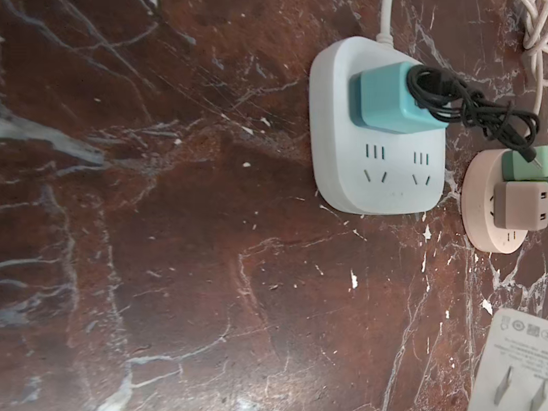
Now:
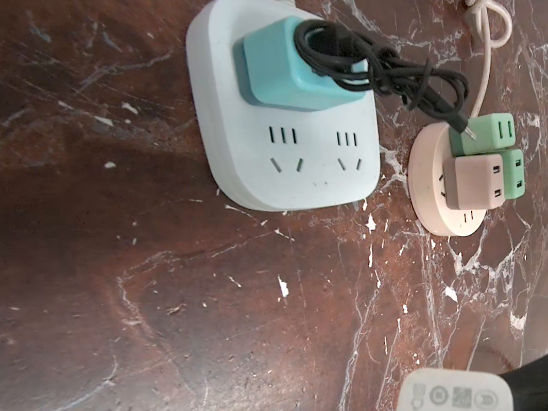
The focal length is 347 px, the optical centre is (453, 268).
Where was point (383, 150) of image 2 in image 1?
[446, 170]
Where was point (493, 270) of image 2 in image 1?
[526, 290]
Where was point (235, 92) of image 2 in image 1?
[346, 115]
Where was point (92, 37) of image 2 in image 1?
[249, 67]
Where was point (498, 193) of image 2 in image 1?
[543, 217]
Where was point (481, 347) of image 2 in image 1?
hidden
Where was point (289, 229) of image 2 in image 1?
[364, 231]
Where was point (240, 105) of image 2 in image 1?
[348, 125]
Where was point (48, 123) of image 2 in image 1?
[212, 130]
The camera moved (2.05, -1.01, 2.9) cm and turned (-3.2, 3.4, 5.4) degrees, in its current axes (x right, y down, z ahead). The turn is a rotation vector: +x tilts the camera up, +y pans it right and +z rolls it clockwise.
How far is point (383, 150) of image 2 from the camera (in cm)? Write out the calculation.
Same point in image 1: (446, 170)
Lens distortion: small, but non-square pixels can throw off triangulation
Depth by eye: about 28.2 cm
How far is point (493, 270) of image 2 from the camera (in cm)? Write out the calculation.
Same point in image 1: (526, 290)
Lens distortion: small
With the camera's turn undone = (526, 290) rotated by (3.2, -3.4, -5.4) degrees = (505, 265)
Disparity in x = 505 - 493 = 12 px
Pixels from centre = 505 - 453 = 52 px
Depth = (focal length * move right - pixels from centre * move ahead) / disparity = (347 * 2.05 - 52 * 2.9) / 12 = (711.35 - 150.8) / 12 = 560.55 / 12 = 46.7 cm
